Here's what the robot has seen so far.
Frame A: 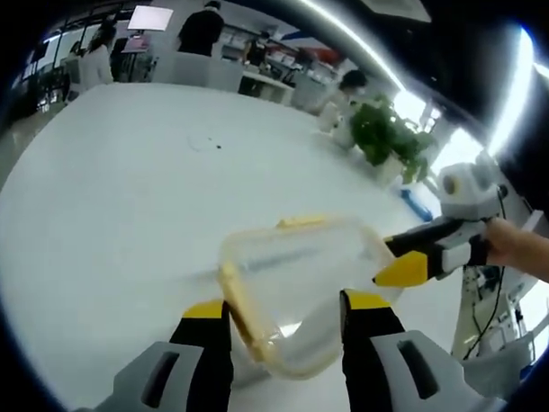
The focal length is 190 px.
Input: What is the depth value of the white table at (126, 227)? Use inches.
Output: 6.3
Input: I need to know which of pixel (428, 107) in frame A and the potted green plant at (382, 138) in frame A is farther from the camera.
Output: pixel (428, 107) in frame A
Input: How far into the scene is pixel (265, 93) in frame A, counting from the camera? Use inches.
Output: 119.3
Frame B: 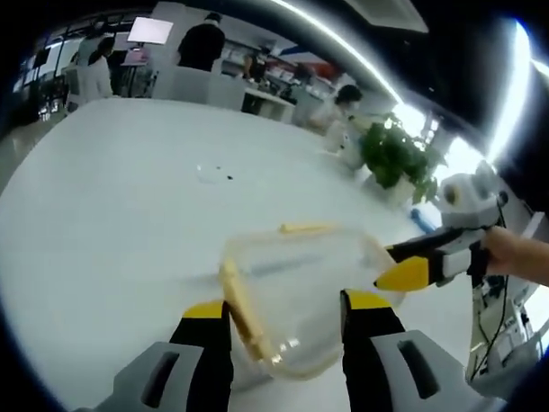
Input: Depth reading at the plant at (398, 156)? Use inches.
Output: 20.0
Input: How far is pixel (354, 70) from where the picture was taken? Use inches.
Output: 153.5
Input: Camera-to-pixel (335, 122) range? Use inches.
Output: 30.9
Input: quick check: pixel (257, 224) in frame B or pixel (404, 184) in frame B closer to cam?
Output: pixel (257, 224) in frame B
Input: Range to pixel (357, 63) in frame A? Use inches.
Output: 151.5
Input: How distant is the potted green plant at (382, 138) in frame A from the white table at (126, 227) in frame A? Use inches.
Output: 27.3
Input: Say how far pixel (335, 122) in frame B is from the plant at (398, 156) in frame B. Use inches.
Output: 14.7
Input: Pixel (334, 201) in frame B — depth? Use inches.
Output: 16.4
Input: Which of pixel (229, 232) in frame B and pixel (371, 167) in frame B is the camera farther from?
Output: pixel (371, 167) in frame B
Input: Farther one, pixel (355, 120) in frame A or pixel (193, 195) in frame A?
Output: pixel (355, 120) in frame A
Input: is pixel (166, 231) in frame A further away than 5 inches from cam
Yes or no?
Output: yes
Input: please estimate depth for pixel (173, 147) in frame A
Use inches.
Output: 11.6
